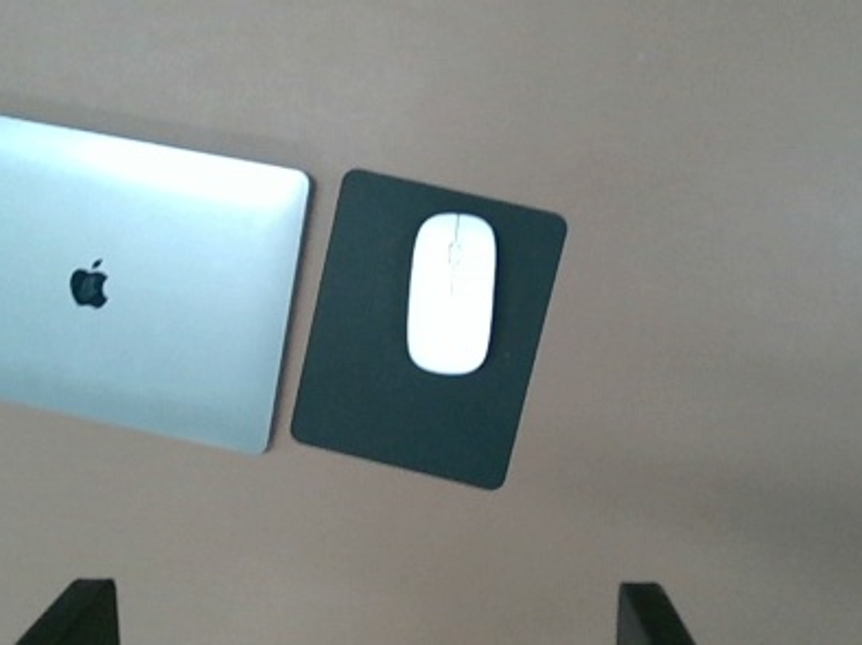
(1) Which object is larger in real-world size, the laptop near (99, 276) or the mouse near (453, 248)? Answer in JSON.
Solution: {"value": "laptop"}
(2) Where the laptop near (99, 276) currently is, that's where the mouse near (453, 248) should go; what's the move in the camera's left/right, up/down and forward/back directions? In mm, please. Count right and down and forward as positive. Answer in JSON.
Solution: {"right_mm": -259, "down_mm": 18, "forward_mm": 35}
